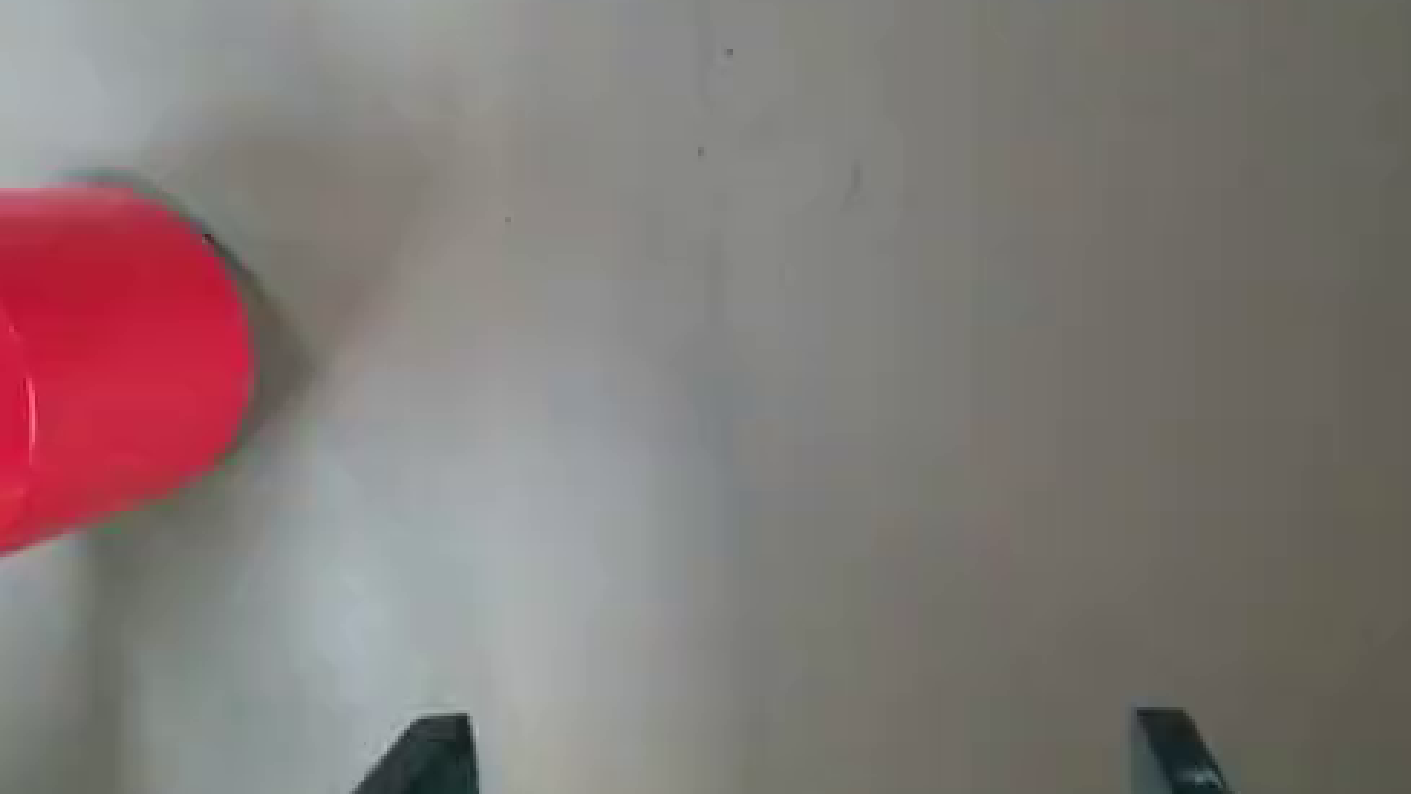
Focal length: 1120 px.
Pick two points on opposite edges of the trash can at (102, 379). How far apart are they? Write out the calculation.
Real size ≈ 17.5 cm
Edges: (102, 186), (102, 518)
Size in the image = 518 - 186 = 332 px
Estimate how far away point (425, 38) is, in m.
0.611
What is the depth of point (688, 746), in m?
0.659
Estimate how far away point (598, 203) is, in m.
0.619
